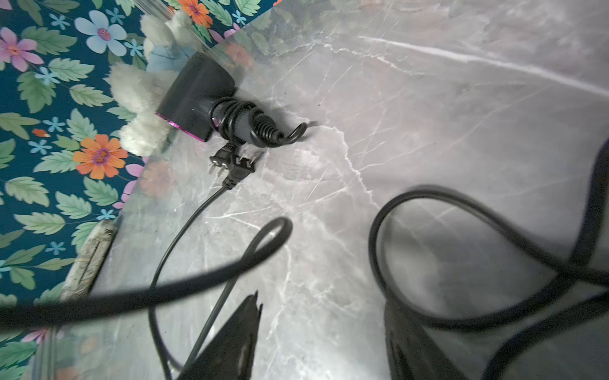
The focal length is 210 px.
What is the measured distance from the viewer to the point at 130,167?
22.78 inches

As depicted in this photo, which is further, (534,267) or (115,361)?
(115,361)

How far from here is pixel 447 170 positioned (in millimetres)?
130

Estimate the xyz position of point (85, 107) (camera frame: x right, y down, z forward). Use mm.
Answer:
(-546, -171, 506)

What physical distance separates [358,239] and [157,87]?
0.42 meters

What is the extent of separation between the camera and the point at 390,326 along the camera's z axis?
84mm

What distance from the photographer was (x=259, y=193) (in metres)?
0.23

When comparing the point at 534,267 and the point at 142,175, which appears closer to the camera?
the point at 534,267

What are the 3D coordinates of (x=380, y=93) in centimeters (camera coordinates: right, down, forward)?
(5.6, -7.3, 18.3)

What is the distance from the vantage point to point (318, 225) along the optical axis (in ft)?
0.56

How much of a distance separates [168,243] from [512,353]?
0.36 metres

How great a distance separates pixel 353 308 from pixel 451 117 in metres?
0.13

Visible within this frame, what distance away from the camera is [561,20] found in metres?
0.12

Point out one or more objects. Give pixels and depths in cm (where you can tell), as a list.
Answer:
- marble table [428,98]: 15.5 cm
- black cord [185,284]

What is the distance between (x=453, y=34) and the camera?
0.16 metres

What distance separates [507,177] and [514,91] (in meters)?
0.05

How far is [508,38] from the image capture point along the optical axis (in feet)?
0.45
